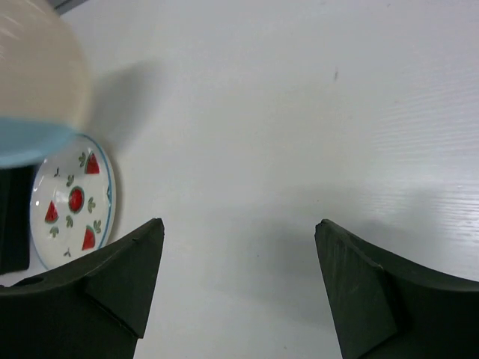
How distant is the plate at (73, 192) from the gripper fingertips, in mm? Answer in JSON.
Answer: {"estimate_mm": 370}
